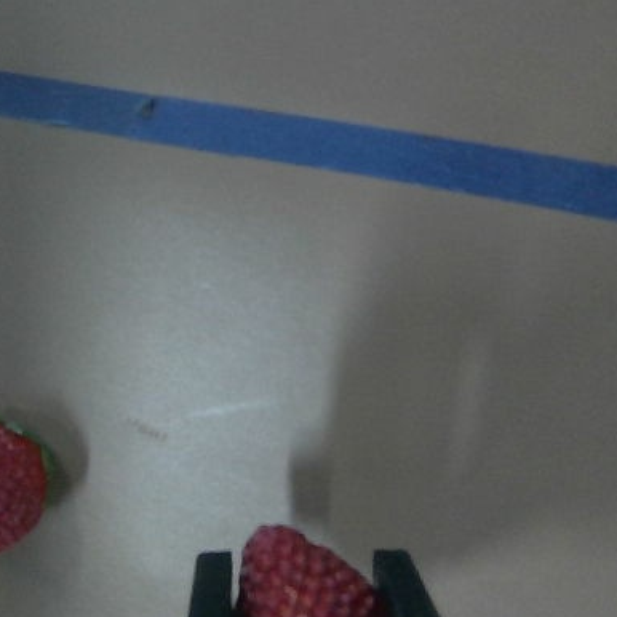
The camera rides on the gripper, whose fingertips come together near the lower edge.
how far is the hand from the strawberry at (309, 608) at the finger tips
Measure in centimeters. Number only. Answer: 3
